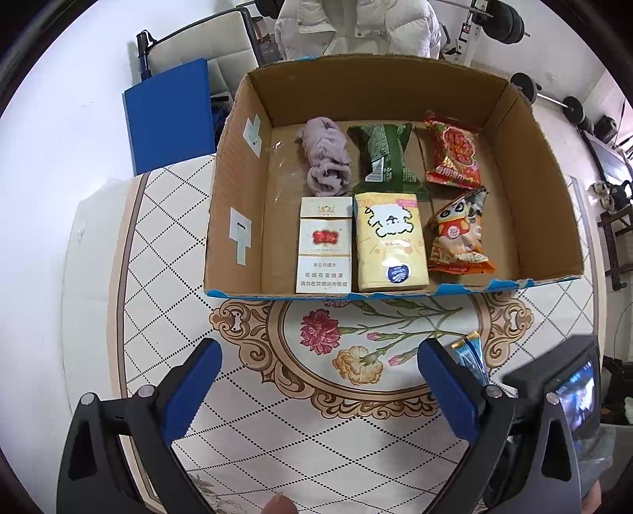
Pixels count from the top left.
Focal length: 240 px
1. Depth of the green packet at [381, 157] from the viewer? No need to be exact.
23 centimeters.
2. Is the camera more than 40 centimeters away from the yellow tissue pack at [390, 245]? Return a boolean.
False
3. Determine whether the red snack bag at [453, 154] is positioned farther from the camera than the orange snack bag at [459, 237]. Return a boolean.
True
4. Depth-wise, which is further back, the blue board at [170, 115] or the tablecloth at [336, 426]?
The blue board.
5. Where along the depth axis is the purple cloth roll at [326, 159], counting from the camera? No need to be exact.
23 centimeters.
